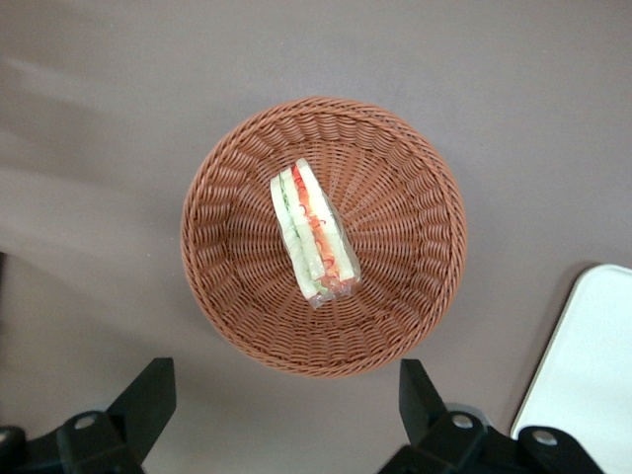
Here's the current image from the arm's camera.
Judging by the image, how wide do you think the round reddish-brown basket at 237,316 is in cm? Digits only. 28.9
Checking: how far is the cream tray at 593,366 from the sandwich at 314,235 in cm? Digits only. 39.4
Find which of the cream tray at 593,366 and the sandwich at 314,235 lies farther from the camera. cream tray
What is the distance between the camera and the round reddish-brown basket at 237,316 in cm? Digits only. 42.6
